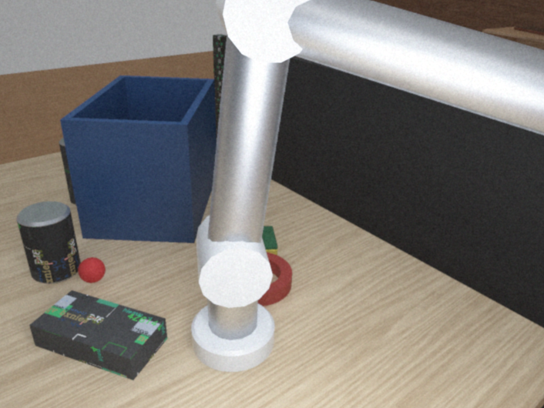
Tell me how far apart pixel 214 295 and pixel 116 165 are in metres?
0.352

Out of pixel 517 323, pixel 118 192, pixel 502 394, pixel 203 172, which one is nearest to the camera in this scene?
pixel 502 394

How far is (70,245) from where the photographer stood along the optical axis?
0.738 m

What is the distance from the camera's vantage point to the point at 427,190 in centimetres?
99.5

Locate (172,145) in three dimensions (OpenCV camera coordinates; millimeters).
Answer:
(-158, -93, 771)

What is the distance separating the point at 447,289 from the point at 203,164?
0.487m

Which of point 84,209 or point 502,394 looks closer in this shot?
point 502,394

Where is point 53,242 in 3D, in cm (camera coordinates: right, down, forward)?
(-32.2, 5.6, 71.2)

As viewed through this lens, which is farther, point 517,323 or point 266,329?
point 517,323

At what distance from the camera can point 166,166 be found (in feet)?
2.587

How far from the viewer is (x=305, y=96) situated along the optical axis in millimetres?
1202

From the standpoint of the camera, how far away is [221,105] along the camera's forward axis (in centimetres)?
48.4

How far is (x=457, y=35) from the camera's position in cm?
39.2

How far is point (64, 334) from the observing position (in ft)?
1.963

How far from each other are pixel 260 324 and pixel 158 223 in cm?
30.7

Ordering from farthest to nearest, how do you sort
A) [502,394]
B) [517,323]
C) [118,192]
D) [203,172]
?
[203,172], [118,192], [517,323], [502,394]

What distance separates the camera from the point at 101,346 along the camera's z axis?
1.908 feet

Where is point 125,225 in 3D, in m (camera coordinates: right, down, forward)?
(-0.257, 0.039, 0.845)

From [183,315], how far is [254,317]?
13.5 cm

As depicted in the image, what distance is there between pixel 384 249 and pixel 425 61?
507 mm

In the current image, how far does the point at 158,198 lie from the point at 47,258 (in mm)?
195

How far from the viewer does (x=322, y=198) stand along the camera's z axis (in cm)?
126.1
